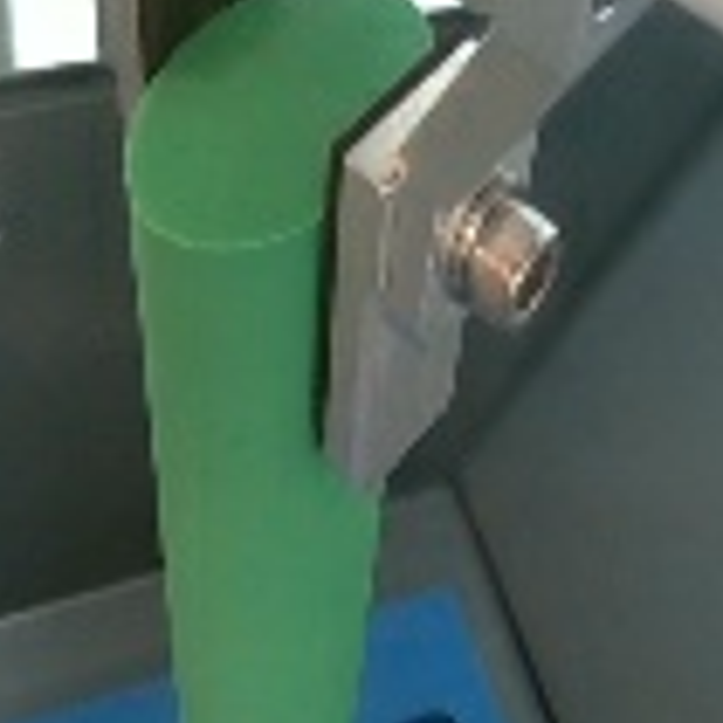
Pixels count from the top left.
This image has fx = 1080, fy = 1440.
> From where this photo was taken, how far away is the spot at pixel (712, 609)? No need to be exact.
~0.38 meters
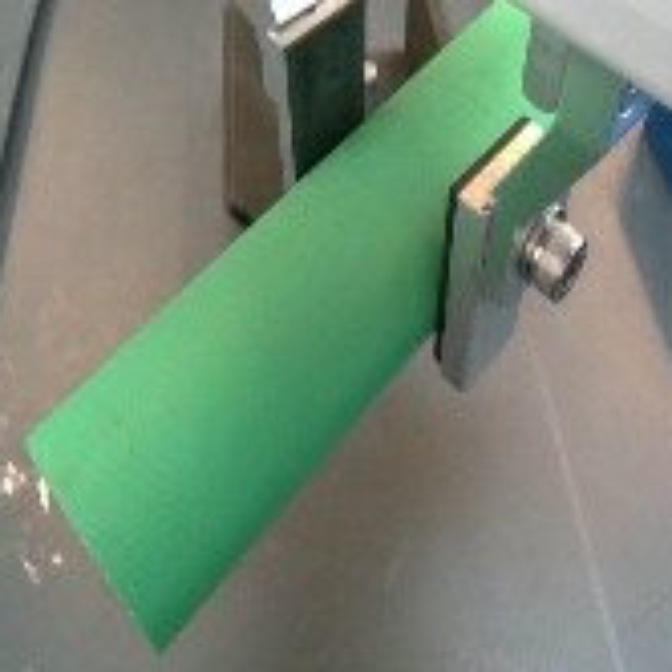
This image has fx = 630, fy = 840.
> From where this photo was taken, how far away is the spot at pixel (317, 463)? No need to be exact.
~0.13 meters
